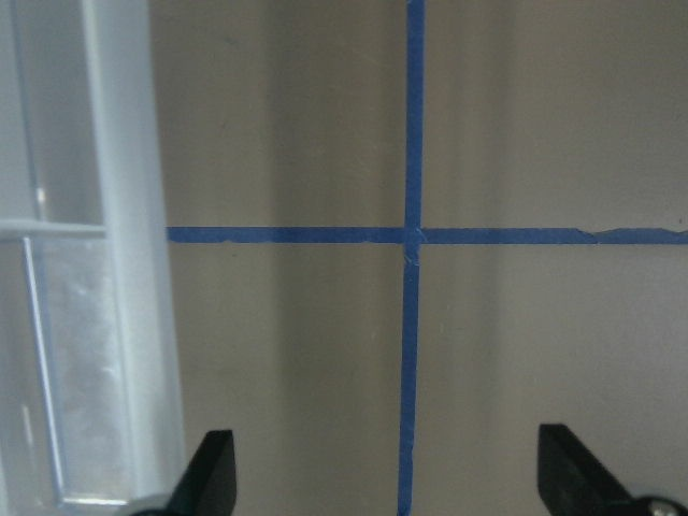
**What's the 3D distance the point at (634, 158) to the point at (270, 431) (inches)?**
11.4

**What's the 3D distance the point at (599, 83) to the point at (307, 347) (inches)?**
9.4

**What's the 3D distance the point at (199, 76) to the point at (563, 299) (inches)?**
10.3

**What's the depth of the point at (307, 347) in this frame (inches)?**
12.7

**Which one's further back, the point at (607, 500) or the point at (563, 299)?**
point at (563, 299)

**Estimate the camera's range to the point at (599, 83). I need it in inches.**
11.4

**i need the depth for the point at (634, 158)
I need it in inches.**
11.7

